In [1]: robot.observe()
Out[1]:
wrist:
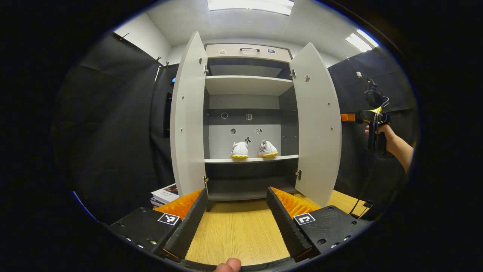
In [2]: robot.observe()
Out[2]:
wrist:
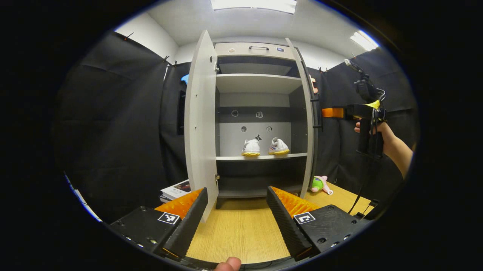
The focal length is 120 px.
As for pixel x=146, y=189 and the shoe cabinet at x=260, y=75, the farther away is pixel x=146, y=189.
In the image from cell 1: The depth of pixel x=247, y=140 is 782 mm.
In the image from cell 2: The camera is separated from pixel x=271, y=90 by 692 mm.
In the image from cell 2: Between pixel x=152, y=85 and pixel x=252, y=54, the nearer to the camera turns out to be pixel x=252, y=54.
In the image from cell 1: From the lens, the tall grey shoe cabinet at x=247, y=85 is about 609 mm away.
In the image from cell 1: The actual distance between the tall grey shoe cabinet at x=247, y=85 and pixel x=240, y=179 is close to 613 mm.
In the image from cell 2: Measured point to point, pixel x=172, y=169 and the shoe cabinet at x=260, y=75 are 1030 mm apart.
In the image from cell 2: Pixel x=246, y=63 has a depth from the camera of 601 mm.
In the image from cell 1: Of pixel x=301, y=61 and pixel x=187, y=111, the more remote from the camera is pixel x=301, y=61.
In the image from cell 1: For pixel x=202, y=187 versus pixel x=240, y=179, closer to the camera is pixel x=202, y=187.
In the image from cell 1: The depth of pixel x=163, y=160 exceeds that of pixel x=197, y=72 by 449 mm.
